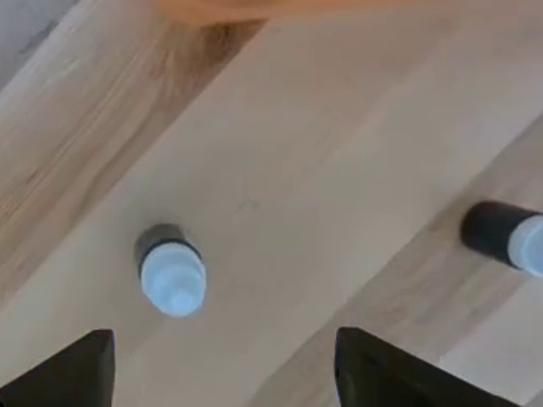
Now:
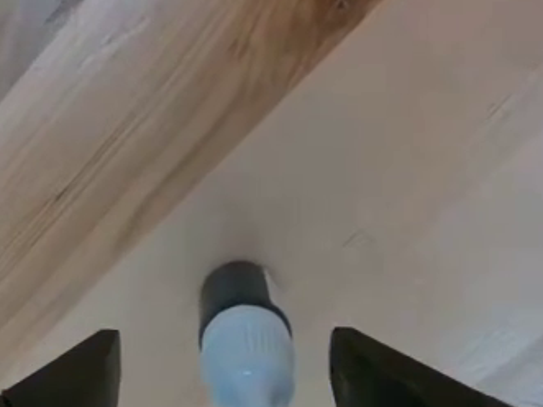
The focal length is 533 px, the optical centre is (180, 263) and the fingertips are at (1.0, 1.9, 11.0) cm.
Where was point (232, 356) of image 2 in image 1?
[162, 278]
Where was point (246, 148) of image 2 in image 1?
[165, 140]
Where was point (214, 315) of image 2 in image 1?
[147, 253]
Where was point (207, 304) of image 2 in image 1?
[141, 252]
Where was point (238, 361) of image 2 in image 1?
[166, 278]
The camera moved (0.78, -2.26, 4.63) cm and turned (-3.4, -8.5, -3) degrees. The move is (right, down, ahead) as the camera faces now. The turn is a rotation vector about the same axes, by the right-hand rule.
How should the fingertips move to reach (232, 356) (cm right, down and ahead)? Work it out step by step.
Same point in image 1: (162, 278)
Lens distortion: small
Corrected for the turn = (162, 278) rotated by (3.4, 8.5, 3) degrees = (241, 247)
Shift in y = 247 - 356 = -109 px
Pixels from centre = 247 - 263 = -16 px
Depth = (focal length * move down - pixels from centre * move ahead) / shift = (533 * (-2.26) - (-16) * 4.63) / (-109) = (-1204.58 - (-74.08)) / (-109) = -1130.5 / (-109) = 10.4 cm
Right of the camera = (x - centre x) * depth / focal length = (232 - 180) * 10.4 / 533 = 1.0 cm
Down from the camera = (y - centre y) * depth / focal length = (356 - 263) * 10.4 / 533 = 1.8 cm
Offset = (right, down, depth) - fingertips = (1.0, 1.8, 10.4) - (1.0, 1.9, 11.0) = (0.0, -0.1, -0.6) cm
Between the fingers? yes
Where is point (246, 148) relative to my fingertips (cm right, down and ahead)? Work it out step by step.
Same point in image 1: (165, 140)
Lens distortion: small
Corrected for the turn = (165, 140) rotated by (3.4, 8.5, 3) degrees = (252, 106)
Shift in y = 106 - 148 = -42 px
Pixels from centre = 106 - 263 = -157 px
Depth = (focal length * move down - pixels from centre * move ahead) / shift = (533 * (-2.26) - (-157) * 4.63) / (-42) = (-1204.58 - (-726.91)) / (-42) = -477.67 / (-42) = 11.4 cm
Right of the camera = (x - centre x) * depth / focal length = (246 - 180) * 11.4 / 533 = 1.4 cm
Down from the camera = (y - centre y) * depth / focal length = (148 - 263) * 11.4 / 533 = -2.5 cm
Offset = (right, down, depth) - fingertips = (1.4, -2.5, 11.4) - (1.0, 1.9, 11.0) = (0.4, -4.4, 0.4) cm
Between the fingers? no
